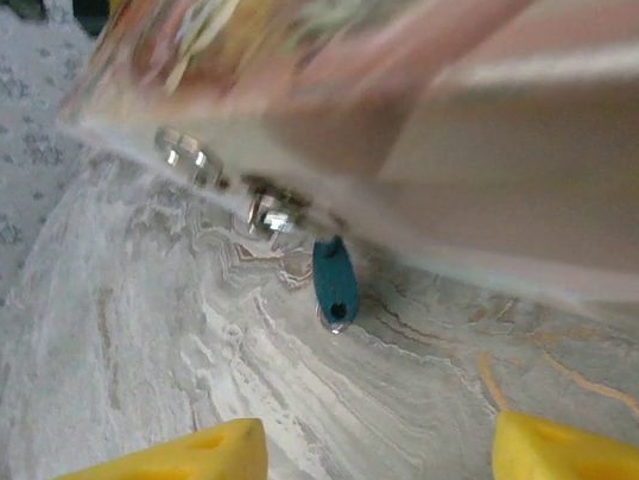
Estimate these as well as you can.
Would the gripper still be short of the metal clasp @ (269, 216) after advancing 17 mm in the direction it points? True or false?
True.

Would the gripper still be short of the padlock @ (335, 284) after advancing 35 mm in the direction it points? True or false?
True.

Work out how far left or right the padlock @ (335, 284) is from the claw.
Left: 0.012 m.

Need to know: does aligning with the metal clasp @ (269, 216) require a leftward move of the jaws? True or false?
True.

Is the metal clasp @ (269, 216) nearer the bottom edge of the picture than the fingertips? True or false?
False.

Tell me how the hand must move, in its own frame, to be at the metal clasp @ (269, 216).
Left: 0.025 m, then up: 0.036 m, then forward: 0.030 m.

